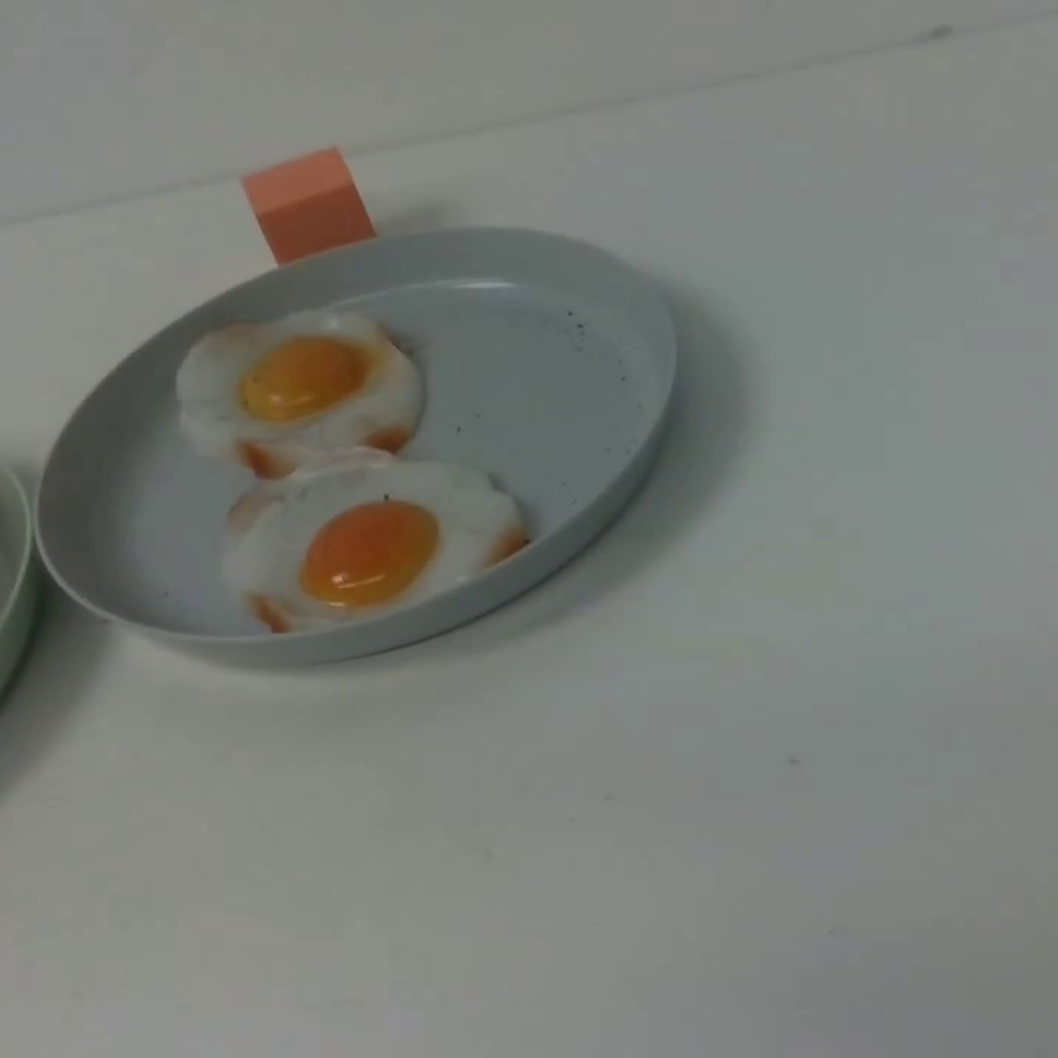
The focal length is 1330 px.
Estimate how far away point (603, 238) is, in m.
0.473
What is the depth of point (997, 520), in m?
0.341
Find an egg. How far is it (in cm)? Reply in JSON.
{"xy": [300, 384], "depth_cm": 41.4}
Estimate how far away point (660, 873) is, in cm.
28.2
